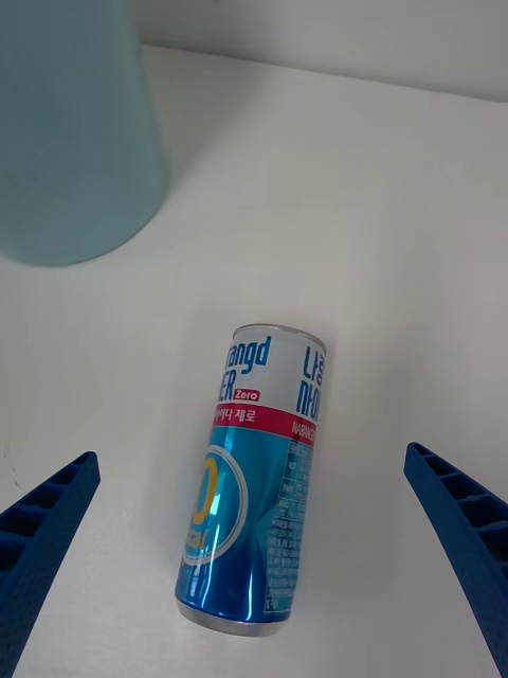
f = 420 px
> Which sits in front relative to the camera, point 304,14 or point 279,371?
point 279,371
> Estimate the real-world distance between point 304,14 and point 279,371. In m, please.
0.294 meters
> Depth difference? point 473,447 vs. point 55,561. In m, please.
0.132 meters
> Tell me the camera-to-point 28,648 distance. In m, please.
0.205 meters
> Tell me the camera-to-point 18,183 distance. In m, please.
0.215 meters
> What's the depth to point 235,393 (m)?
0.203 meters
